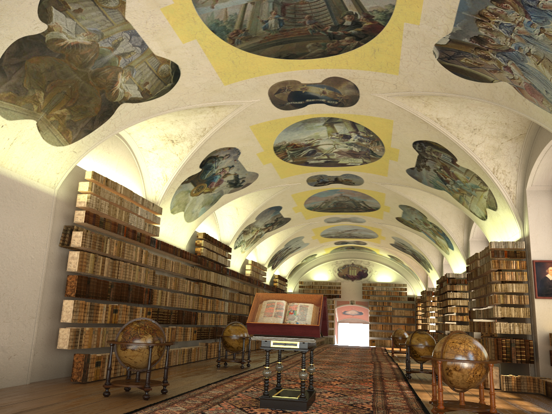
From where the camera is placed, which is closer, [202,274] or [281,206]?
[202,274]

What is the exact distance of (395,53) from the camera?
10316mm

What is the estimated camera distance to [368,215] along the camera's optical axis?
26033 mm

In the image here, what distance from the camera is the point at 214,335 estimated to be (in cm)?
1996

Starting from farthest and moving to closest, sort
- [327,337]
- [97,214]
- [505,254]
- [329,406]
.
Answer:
[327,337] → [505,254] → [97,214] → [329,406]

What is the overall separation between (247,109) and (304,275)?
27407mm

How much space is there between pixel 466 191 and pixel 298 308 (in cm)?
947

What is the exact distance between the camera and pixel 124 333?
29.4ft

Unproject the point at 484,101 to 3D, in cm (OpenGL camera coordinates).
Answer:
(453, 251, -1038)

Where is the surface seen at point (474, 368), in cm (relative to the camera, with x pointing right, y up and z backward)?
(317, -244, -764)

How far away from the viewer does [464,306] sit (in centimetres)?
2120

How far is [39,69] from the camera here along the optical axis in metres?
8.81

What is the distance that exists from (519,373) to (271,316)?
29.3 feet

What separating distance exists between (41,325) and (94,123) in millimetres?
4610

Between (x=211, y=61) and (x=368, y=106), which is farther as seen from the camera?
(x=368, y=106)

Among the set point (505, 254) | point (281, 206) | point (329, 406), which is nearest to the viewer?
point (329, 406)

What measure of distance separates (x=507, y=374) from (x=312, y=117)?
32.1ft

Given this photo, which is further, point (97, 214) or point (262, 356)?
point (262, 356)

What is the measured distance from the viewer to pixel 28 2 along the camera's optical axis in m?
7.71

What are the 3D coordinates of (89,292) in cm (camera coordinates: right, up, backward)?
(-434, -178, -1111)

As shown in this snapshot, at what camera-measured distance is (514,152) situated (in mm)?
12792

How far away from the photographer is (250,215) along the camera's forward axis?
22172 mm

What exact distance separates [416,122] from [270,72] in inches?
172
